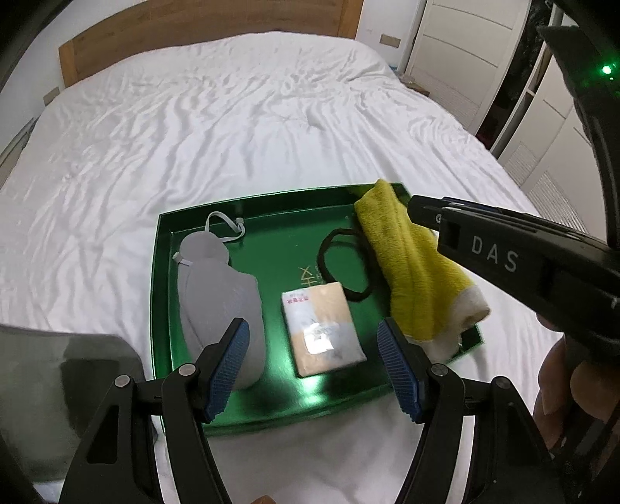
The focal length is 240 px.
<question>How wide should I open the fingers to get around the tan tissue pack?
[1] 0.10 meters
[2] 0.05 meters
[3] 0.02 meters
[4] 0.03 meters</question>
<answer>2</answer>
<question>The yellow towel — depth?
[1] 0.71 meters
[2] 0.38 meters
[3] 1.32 meters
[4] 0.21 meters</question>
<answer>4</answer>
<question>How far is the yellow towel at column 411, row 268 away from the tan tissue pack at column 324, row 328?
[1] 0.19 meters
[2] 0.14 meters
[3] 0.10 meters
[4] 0.27 meters</question>
<answer>3</answer>
<question>Compute the norm of the vector from the grey eye mask at column 221, row 299 to the green tray at column 279, row 233.
[1] 0.11 meters
[2] 0.02 meters
[3] 0.05 meters
[4] 0.24 meters</question>
<answer>1</answer>
